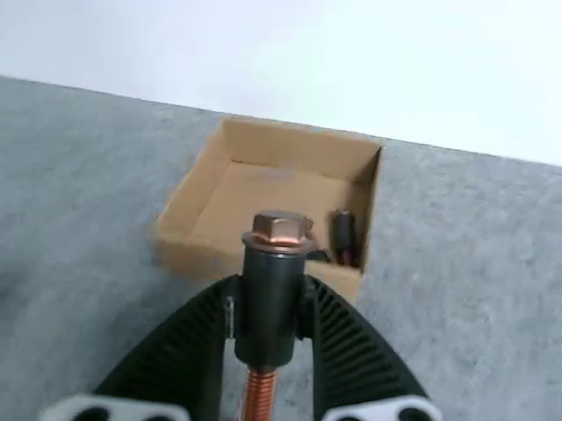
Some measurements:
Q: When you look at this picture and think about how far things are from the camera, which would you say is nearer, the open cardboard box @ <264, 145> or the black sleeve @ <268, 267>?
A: black sleeve
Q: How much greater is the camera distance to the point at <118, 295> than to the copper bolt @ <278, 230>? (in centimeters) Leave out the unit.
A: 18.8
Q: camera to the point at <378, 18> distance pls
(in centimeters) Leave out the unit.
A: 38.1
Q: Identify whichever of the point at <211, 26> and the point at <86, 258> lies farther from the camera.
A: point at <211, 26>
